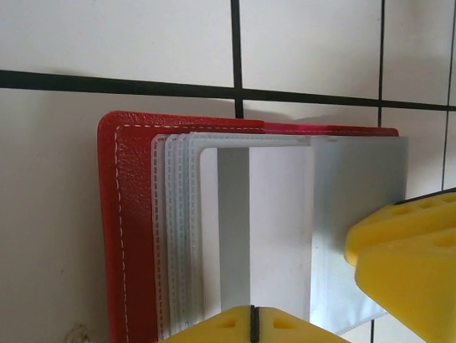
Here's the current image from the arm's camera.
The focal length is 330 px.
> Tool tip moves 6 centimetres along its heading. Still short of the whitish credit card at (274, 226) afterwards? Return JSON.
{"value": false}
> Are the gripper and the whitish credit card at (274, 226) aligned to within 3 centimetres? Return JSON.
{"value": true}
